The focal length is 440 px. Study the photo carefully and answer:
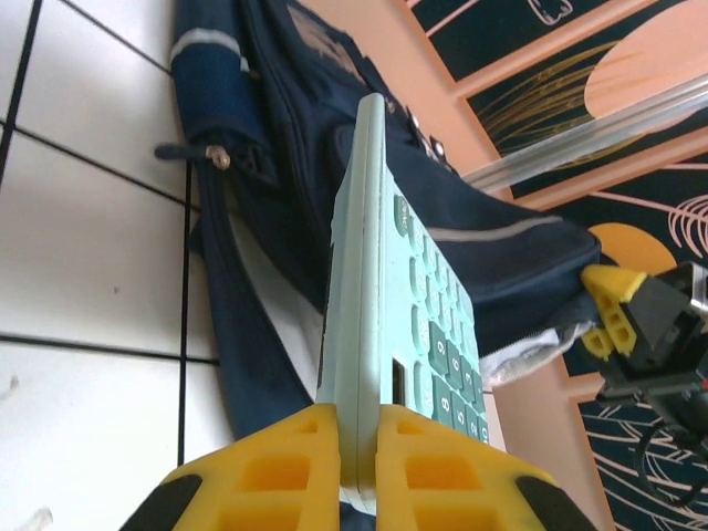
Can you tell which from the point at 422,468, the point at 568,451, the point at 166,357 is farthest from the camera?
the point at 568,451

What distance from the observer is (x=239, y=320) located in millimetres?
255

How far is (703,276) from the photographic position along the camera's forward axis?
346 millimetres

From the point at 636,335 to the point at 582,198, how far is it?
58.8 cm

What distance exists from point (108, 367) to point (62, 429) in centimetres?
3.3

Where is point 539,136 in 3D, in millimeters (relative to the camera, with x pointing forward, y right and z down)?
(817, 352, -247)

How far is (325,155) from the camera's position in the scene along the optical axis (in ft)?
0.877

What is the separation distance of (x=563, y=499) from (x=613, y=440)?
0.766 metres

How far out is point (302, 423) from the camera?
82mm

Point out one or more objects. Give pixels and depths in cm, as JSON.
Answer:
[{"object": "calculator", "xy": [372, 277], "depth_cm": 10.3}]

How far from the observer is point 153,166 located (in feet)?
0.882

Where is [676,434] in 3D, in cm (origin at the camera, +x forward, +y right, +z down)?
(31.3, 23.4, 12.0)

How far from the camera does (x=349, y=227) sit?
0.371ft

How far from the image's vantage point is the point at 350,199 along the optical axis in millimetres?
119

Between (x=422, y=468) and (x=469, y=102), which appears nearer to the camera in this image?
(x=422, y=468)

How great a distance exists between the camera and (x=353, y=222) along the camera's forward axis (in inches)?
4.47

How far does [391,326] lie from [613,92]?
80.3 centimetres
